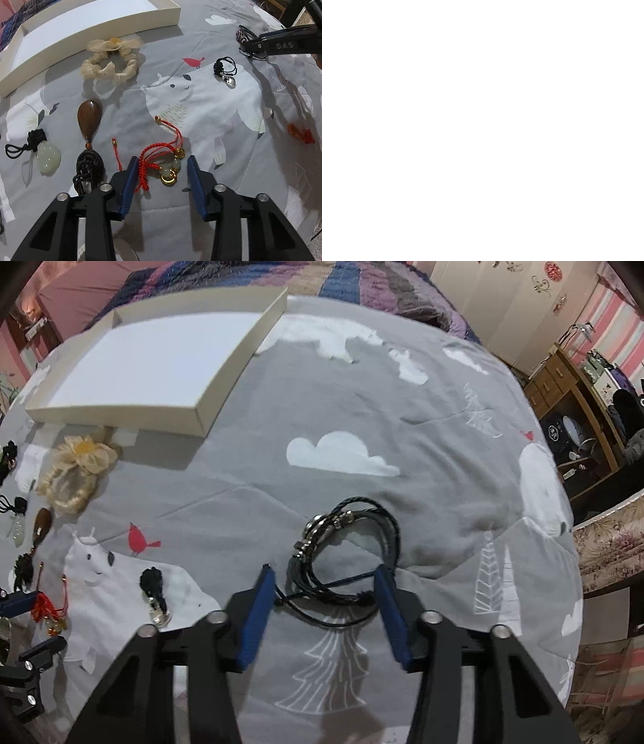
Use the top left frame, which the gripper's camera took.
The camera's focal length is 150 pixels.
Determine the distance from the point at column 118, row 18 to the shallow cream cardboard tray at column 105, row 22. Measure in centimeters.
Approximately 1.9 cm.

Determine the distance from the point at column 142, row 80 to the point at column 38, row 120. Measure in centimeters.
Approximately 13.7 cm.

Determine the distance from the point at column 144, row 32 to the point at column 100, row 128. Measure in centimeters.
Approximately 15.7 cm.

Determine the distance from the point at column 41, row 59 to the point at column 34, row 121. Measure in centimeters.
Approximately 8.8 cm.

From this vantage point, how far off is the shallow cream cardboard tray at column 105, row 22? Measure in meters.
Approximately 0.144 m.

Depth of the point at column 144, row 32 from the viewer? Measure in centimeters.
Approximately 18.6 cm.

